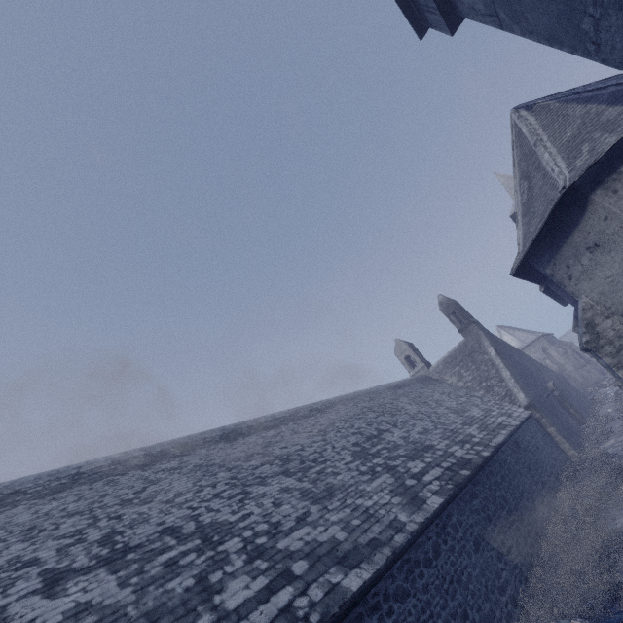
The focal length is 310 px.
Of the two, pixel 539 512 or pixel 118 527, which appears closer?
pixel 118 527

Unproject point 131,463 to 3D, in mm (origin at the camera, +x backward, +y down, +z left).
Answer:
(-10469, 5120, 6036)

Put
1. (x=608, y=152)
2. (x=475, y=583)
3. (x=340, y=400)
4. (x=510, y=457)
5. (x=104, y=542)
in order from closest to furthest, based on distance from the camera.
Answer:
1. (x=104, y=542)
2. (x=475, y=583)
3. (x=608, y=152)
4. (x=510, y=457)
5. (x=340, y=400)

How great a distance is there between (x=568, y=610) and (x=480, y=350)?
18486mm

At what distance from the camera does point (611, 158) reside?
316 inches

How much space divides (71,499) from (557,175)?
52.8ft

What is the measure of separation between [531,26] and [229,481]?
1503 centimetres

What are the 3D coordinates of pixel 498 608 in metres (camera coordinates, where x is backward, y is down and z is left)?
(-6.92, 6.61, -4.16)

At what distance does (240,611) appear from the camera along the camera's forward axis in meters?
4.96

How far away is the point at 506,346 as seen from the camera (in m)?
24.4

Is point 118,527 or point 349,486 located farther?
point 349,486

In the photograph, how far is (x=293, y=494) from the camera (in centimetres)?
849

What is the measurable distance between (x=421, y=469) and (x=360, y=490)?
2399 millimetres

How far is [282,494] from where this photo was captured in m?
8.54

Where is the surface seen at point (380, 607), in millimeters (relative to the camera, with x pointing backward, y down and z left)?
(-5570, 5301, -1227)

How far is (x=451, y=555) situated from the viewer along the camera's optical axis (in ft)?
23.8

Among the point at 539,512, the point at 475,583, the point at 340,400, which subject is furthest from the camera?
the point at 340,400

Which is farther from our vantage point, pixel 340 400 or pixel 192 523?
pixel 340 400

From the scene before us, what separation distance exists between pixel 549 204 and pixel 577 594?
9.71m

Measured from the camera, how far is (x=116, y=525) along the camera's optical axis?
7172mm

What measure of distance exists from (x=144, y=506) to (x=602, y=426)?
23024mm

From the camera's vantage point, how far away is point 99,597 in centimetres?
520

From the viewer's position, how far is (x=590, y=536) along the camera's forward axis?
7.96 meters
